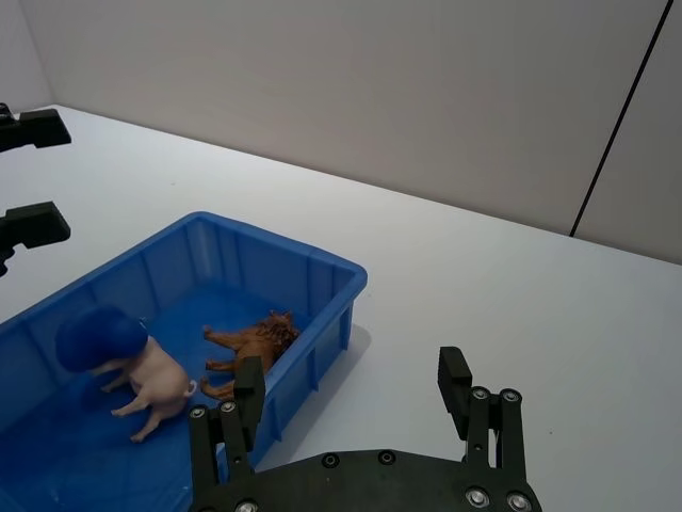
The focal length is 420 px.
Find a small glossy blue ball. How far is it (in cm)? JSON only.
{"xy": [99, 337], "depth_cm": 26.9}
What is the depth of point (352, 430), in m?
0.294
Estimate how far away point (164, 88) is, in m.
0.696
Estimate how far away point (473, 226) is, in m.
0.523
